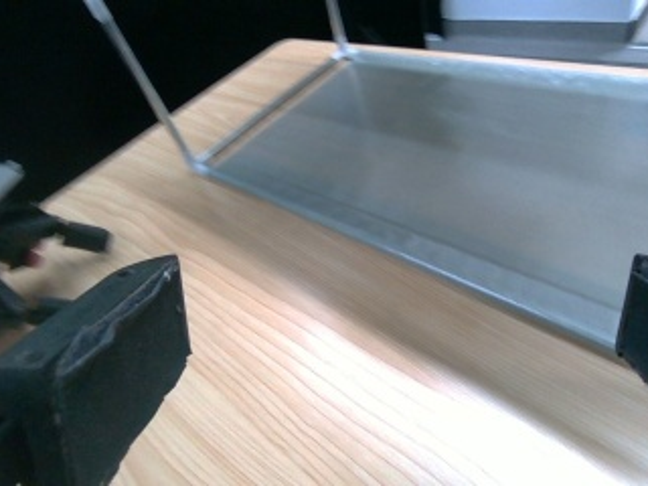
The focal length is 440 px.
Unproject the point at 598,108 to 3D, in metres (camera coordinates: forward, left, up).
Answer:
(0.363, -0.239, 0.118)

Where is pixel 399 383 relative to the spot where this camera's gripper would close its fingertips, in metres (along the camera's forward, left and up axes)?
(0.146, -0.027, -0.077)

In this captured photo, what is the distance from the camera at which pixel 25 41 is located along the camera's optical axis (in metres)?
0.690

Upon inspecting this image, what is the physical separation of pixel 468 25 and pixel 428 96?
1.739 meters

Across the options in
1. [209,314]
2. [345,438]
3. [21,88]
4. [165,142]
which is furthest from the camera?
[21,88]

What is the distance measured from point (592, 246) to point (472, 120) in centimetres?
18.1

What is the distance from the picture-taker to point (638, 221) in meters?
0.276

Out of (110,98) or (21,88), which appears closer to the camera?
(21,88)

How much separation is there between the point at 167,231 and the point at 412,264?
25.0cm

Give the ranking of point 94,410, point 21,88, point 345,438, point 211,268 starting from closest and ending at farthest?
point 94,410 → point 345,438 → point 211,268 → point 21,88

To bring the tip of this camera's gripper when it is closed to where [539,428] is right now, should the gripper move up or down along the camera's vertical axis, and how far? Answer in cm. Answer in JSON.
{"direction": "down", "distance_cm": 8.8}

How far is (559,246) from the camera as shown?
284mm

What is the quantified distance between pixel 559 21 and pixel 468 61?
60.80 inches

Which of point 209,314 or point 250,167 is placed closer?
point 209,314

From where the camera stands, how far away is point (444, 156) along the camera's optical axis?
38.4 centimetres

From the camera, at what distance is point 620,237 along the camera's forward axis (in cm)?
27.2

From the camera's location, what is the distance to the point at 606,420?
0.677 feet

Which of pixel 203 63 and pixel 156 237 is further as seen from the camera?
pixel 203 63

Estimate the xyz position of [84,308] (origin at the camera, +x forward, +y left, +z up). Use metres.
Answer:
(0.069, 0.036, -0.010)

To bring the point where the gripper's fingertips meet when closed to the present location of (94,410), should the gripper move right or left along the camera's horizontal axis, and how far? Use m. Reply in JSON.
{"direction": "left", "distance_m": 0.049}

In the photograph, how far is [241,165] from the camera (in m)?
0.481

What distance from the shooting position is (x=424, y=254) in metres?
0.316

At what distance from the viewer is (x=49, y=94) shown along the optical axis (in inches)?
28.75

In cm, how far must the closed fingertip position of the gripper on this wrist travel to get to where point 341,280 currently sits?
21.6

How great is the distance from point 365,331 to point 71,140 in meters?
0.695

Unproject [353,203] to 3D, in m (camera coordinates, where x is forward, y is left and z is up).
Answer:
(0.381, -0.026, 0.034)

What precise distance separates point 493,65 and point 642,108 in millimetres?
164
